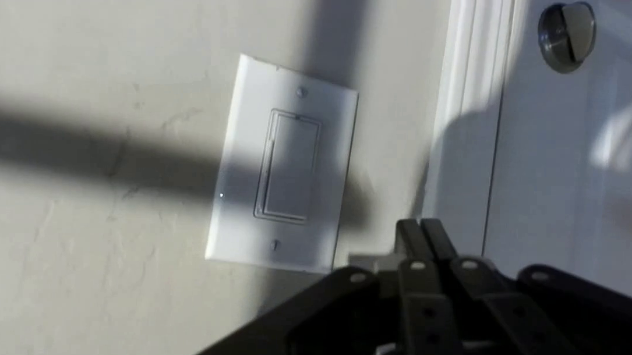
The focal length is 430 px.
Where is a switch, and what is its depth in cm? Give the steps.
Location: (290, 166)
Opposite edges: (280, 219), (297, 115)
Apparent size = sqrt((297 - 280)**2 + (219 - 115)**2) = 105 px
Real size ~ 6.7 cm
Distance from the camera = focal length * real size / apparent size = 430 * 6.7 / 105 = 27.4 cm
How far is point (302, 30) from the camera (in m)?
0.271
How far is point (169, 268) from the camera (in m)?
0.238
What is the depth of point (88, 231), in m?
0.222
